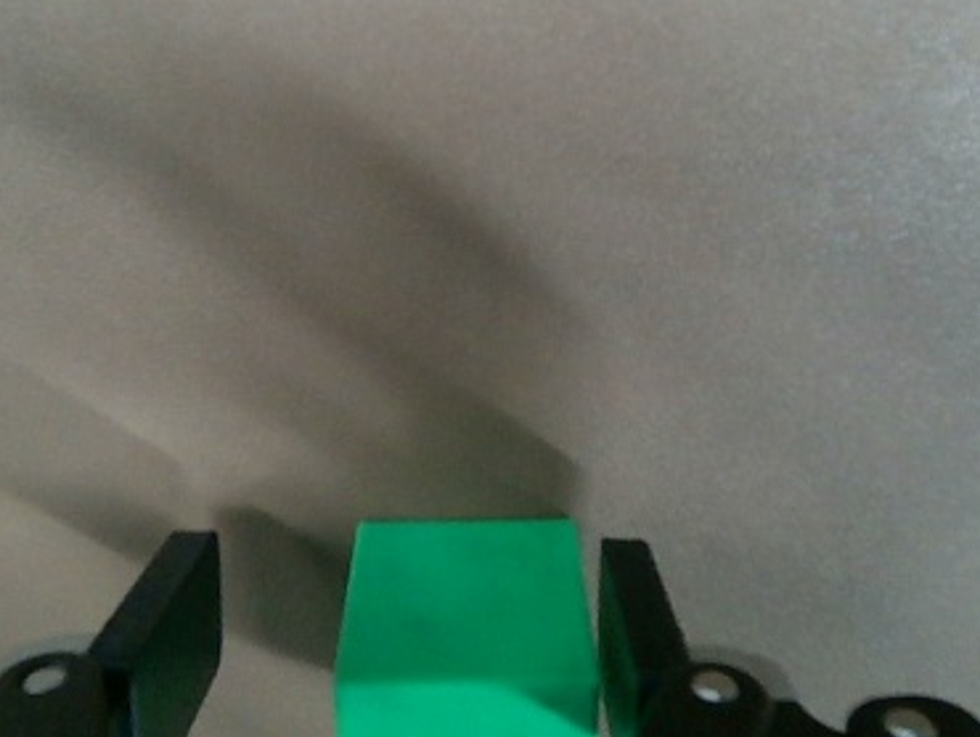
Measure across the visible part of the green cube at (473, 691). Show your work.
True size ≈ 3.2 cm
Endpoints: (335, 691), (597, 691)
Size in the image = 597 - 335 = 262 px
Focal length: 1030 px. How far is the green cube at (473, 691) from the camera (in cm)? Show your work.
Distance from the camera = focal length * true size / size in the image = 1030 * 3.2 / 262 = 12.6 cm
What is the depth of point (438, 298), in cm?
14.6
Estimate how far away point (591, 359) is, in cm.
14.9
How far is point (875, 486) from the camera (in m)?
0.156
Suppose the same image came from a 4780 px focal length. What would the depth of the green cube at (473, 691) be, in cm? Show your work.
Distance from the camera = focal length * true size / size in the image = 4780 * 3.2 / 262 = 58.4 cm
